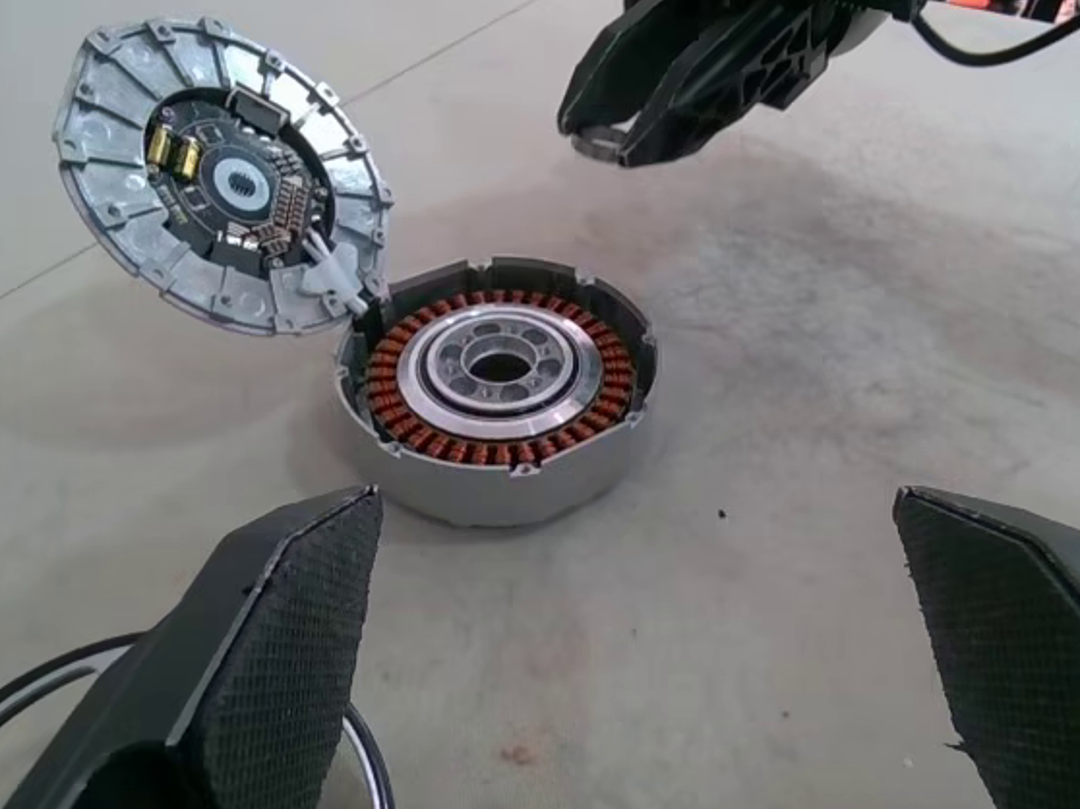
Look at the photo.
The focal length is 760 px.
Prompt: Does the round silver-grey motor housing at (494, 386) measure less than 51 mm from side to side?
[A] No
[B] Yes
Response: [A]

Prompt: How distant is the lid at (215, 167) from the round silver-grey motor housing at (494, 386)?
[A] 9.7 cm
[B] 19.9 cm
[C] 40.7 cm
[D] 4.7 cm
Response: [A]

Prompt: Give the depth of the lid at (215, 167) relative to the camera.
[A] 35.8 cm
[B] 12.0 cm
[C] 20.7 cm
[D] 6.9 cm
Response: [C]

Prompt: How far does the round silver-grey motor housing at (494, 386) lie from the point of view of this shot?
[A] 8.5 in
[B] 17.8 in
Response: [A]

